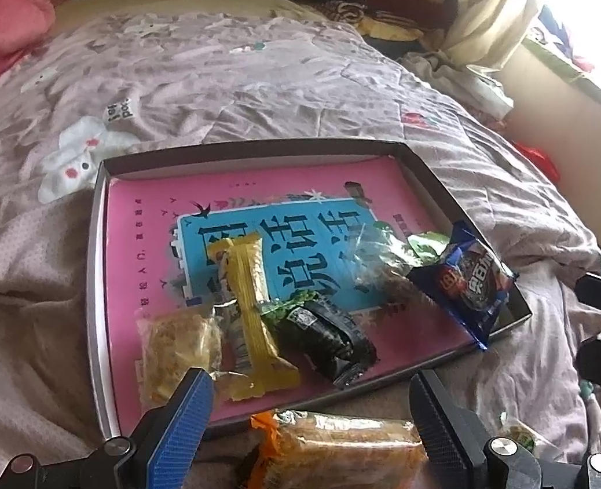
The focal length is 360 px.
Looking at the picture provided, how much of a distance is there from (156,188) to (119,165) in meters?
0.039

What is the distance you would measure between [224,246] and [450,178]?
0.921 ft

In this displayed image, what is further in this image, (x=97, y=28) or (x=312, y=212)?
(x=97, y=28)

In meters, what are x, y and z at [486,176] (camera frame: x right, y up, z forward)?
(0.229, 0.090, 0.398)

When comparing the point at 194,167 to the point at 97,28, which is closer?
the point at 194,167

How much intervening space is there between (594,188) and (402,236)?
153.3 centimetres

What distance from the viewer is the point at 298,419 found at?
15.2 centimetres

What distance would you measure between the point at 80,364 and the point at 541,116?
1.908m

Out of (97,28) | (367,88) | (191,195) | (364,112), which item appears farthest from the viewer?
(97,28)

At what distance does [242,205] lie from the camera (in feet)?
0.966

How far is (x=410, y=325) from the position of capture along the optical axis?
0.244 metres

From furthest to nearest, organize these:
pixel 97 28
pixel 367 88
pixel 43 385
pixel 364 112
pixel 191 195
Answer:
pixel 97 28 > pixel 367 88 > pixel 364 112 > pixel 191 195 > pixel 43 385

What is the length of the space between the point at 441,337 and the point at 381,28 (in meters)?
1.681

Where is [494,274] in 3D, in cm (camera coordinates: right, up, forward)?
(13.1, -1.8, 21.7)

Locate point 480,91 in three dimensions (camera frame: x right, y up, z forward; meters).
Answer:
(0.720, 0.647, 1.238)

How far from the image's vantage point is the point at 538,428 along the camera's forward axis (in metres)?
0.198

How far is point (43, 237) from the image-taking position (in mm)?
210

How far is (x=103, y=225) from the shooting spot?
0.245 meters

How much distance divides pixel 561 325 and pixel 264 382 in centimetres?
28.5

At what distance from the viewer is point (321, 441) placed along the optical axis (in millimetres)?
144

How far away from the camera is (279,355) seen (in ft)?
0.623

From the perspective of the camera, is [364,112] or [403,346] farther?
[364,112]

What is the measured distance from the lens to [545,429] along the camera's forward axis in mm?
196
